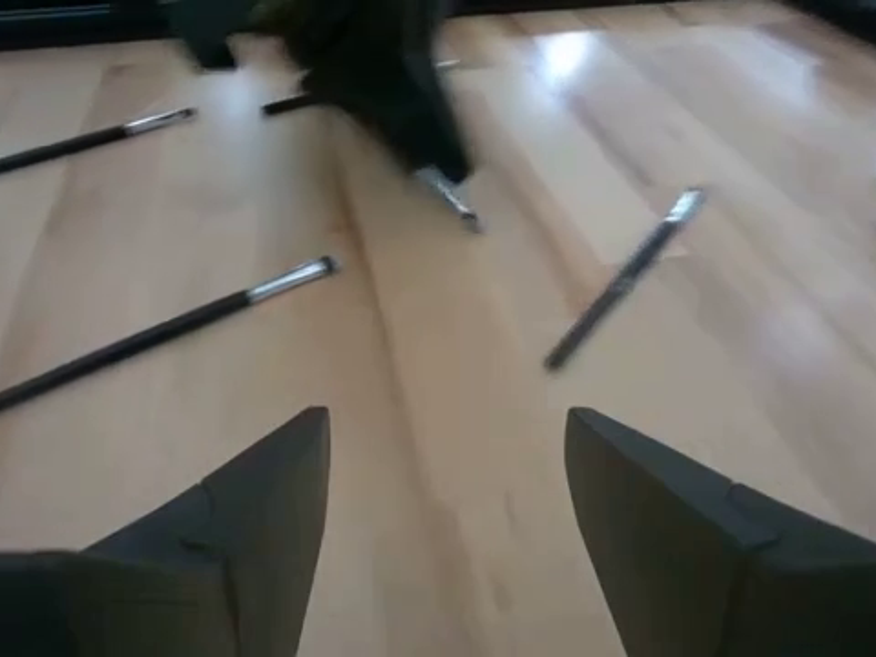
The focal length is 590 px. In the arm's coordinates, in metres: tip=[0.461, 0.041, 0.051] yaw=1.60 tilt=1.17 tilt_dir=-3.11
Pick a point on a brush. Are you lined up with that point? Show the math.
Brush: pixel (146, 338)
Going straight down, the gripper lands at: (440, 581)
Error right in the picture ≈ -0.101 m
Error up in the picture ≈ 0.084 m
Picture right, in the arm's axes = (cos(yaw), sin(yaw)) = (cos(1.60), sin(1.60)) = (-0.029, 1.000)
Picture up, in the arm's axes = (-sin(yaw), cos(yaw)) = (-1.000, -0.029)
Move = error right · picture right + error up · picture up = -0.101 · (-0.029, 1.000) + 0.084 · (-1.000, -0.029) = (-0.081, -0.103) m
Target = tip + move = (0.461, 0.041) + (-0.081, -0.103) = (0.380, -0.062) m
Distance to move = √((-0.081)² + (-0.103)²) = 0.131 m
Lined up (within 0.02 m)? 0.131 ≥ 0.02, so no
